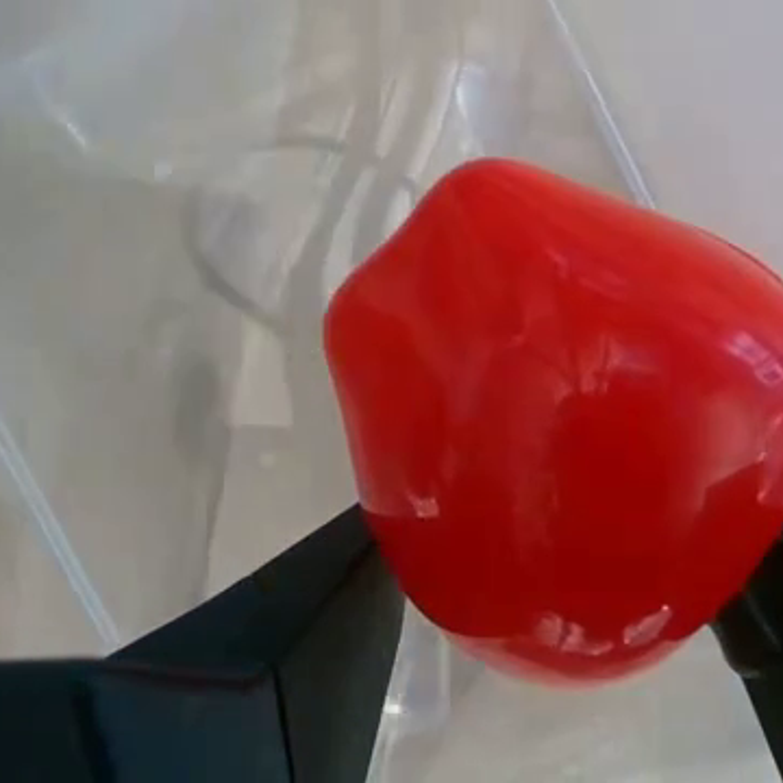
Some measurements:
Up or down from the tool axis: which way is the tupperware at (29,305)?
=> Up.
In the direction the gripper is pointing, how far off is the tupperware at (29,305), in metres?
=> 0.040 metres.
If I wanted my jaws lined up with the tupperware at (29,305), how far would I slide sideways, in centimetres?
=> 10.4 centimetres to the left.
